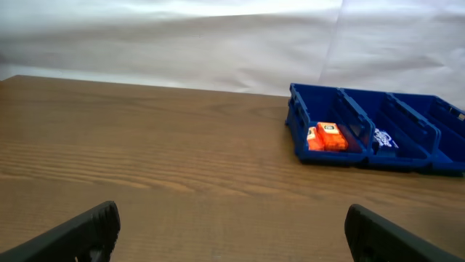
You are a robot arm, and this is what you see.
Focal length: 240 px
Query: Is the blue three-compartment tray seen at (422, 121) at a distance of less than 60 cm from the tips of the gripper fingers? Return a boolean.
Result: true
